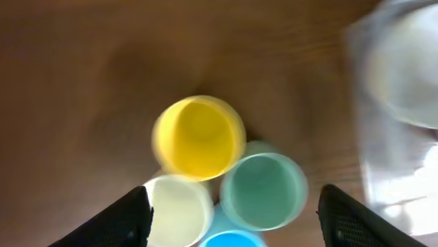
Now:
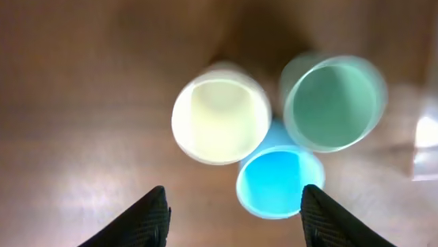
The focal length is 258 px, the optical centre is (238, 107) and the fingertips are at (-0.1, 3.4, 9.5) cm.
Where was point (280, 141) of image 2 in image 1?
[226, 227]
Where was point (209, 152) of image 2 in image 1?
[162, 240]
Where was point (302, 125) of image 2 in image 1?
[243, 208]
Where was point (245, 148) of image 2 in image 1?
[193, 236]
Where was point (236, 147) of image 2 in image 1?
[183, 234]
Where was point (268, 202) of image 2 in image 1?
out of view
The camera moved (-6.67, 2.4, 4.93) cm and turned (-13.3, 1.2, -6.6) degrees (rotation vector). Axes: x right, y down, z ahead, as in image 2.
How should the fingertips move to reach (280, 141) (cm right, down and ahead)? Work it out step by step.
Same point in image 1: (226, 227)
Lens distortion: small
With the camera's turn undone = (226, 227) rotated by (13.3, -1.2, 6.6) degrees = (212, 158)
Shift in x = 212 − 280 = -68 px
Pixels from centre = 212 − 238 = -26 px
Depth = (focal length × move right − pixels from centre × move ahead) / shift = (258 × (-6.67) − (-26) × 4.93) / (-68) = (-1720.86 − (-128.18)) / (-68) = -1592.68 / (-68) = 23.4 cm
Right of the camera = (x − centre x) × depth / focal length = (280 − 238) × 23.4 / 258 = 3.8 cm
Down from the camera = (y − centre y) × depth / focal length = (141 − 107) × 23.4 / 258 = 3.1 cm
Offset = (right, down, depth) − fingertips = (3.8, 3.1, 23.4) − (-0.1, 3.4, 9.5) = (3.9, -0.3, 13.9) cm
Between the fingers? no
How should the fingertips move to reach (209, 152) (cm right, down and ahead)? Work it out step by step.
Same point in image 1: (162, 240)
Lens distortion: small
With the camera's turn undone = (162, 240) rotated by (13.3, -1.2, 6.6) degrees = (152, 163)
Shift in x = 152 − 209 = -57 px
Pixels from centre = 152 − 238 = -86 px
Depth = (focal length × move right − pixels from centre × move ahead) / shift = (258 × (-6.67) − (-86) × 4.93) / (-57) = (-1720.86 − (-423.98)) / (-57) = -1296.88 / (-57) = 22.8 cm
Right of the camera = (x − centre x) × depth / focal length = (209 − 238) × 22.8 / 258 = -2.6 cm
Down from the camera = (y − centre y) × depth / focal length = (152 − 107) × 22.8 / 258 = 4.0 cm
Offset = (right, down, depth) − fingertips = (-2.6, 4.0, 22.8) − (-0.1, 3.4, 9.5) = (-2.5, 0.6, 13.3) cm
Between the fingers? no
